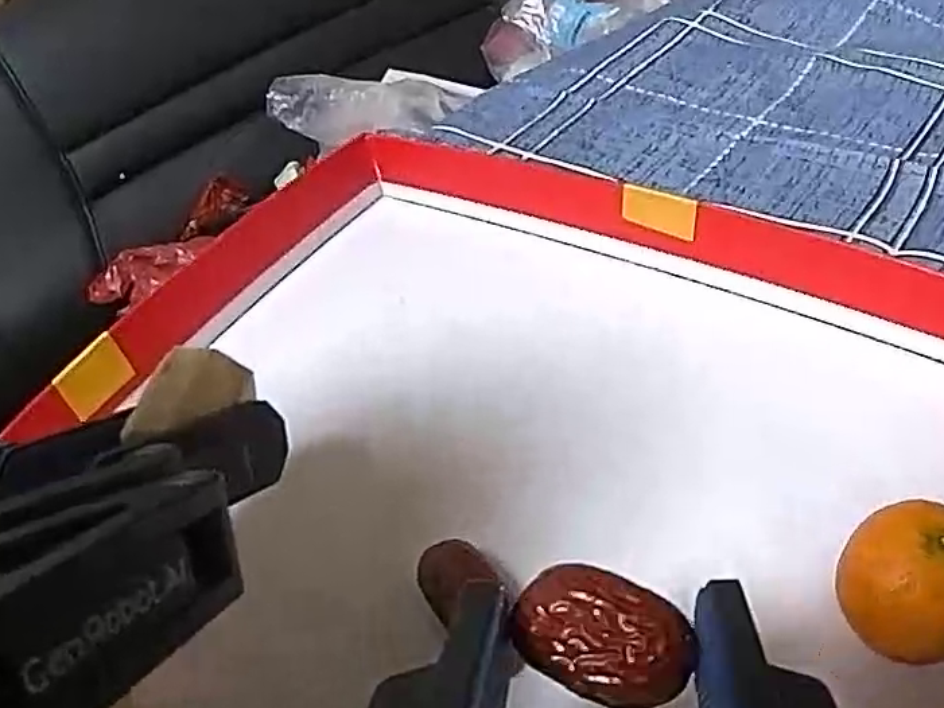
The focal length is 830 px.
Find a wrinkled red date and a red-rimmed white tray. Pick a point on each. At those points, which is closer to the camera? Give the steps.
Wrinkled red date: pixel (593, 627), depth: about 10.9 cm
Red-rimmed white tray: pixel (525, 360), depth: about 22.2 cm
Depths: 10.9 < 22.2
Closer: wrinkled red date
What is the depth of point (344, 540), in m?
0.188
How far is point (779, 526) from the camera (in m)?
0.177
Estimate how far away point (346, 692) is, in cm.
16.1
